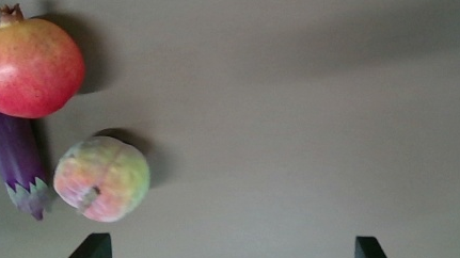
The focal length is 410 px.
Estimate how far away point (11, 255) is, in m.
0.514
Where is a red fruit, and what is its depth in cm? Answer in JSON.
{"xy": [28, 69], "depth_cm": 29.3}
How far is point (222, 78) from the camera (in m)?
0.359
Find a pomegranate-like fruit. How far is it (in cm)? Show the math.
Pixel: (101, 178)
Edge pixels: (67, 151), (139, 203)
Size in the image = √((139 - 67)² + (203 - 151)²) = 89 px
Physical size ≈ 7.8 cm
Depth = focal length · physical size / size in the image = 410 · 7.8 / 89 = 35.9 cm
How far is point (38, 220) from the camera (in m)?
0.447
